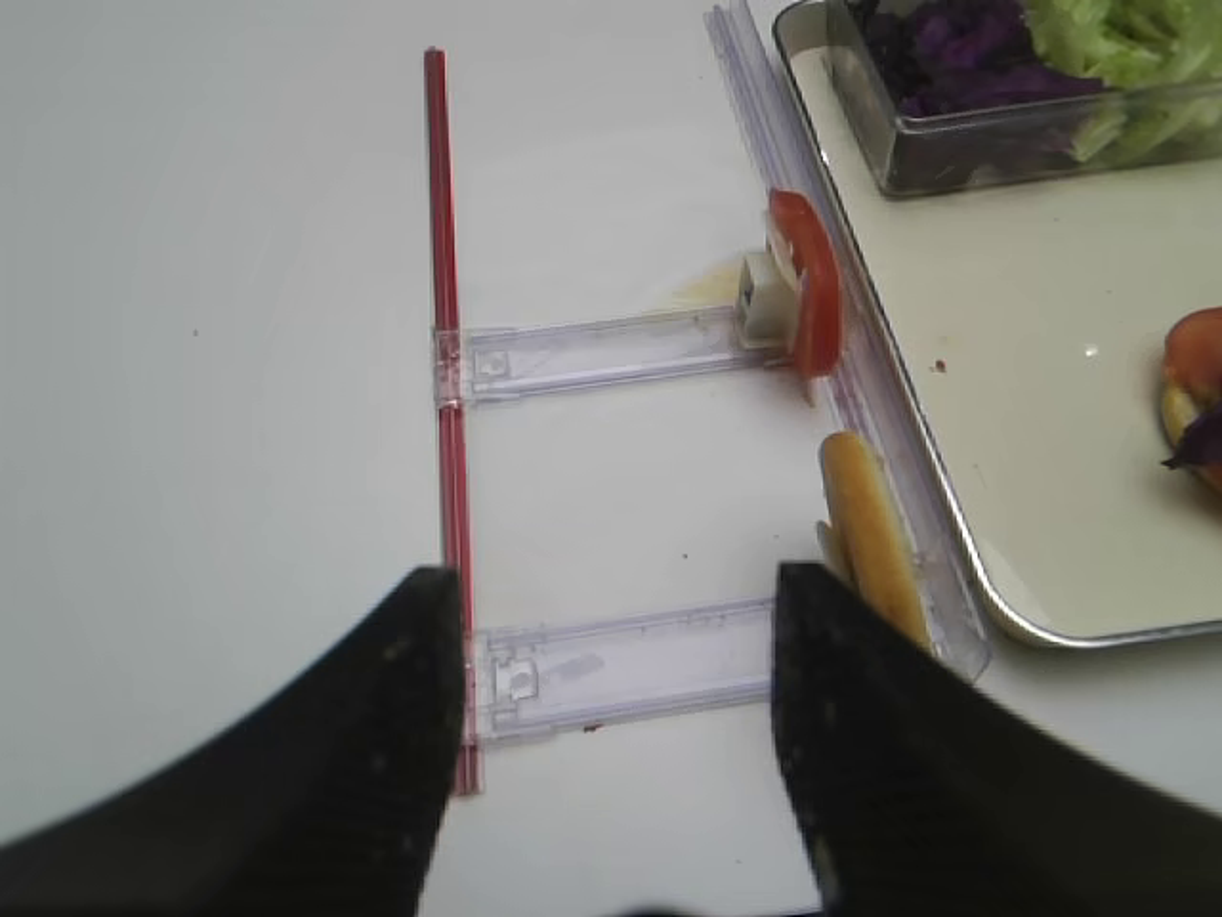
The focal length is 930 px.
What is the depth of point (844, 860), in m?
0.092
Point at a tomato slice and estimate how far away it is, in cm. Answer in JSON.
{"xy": [821, 323], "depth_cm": 35.9}
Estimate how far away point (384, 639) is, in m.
0.095
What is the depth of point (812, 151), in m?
0.460
